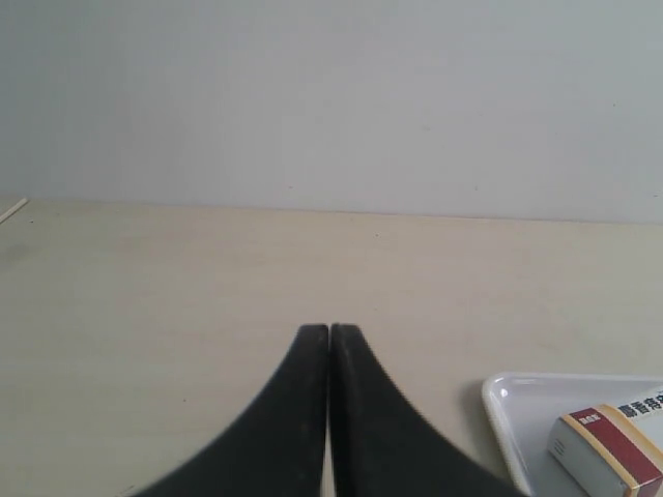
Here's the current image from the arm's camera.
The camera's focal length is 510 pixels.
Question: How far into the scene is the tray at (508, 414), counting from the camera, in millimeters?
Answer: 378 mm

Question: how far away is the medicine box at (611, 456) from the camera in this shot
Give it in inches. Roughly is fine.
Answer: 12 in

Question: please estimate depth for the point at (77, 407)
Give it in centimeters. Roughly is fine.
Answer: 37 cm

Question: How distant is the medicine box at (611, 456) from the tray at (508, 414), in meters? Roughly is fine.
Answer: 0.08 m

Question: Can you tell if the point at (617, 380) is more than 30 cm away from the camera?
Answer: yes

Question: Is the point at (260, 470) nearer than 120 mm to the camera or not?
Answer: yes

